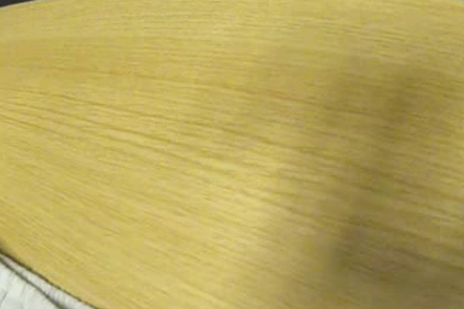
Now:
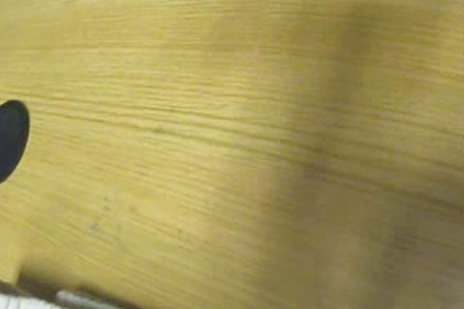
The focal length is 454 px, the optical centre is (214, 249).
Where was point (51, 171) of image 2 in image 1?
out of view
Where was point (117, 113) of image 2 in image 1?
out of view
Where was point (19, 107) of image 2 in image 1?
out of view
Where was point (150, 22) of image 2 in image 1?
out of view
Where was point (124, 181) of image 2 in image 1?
out of view
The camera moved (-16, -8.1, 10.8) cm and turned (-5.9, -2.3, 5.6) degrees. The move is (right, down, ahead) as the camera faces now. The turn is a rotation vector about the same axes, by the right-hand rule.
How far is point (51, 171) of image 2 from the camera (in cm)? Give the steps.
In image 1: out of view, so can't triangulate
Depth by eye ≈ 21.3 cm
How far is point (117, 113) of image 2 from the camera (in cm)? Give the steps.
In image 1: out of view, so can't triangulate
Depth by eye ≈ 19.6 cm
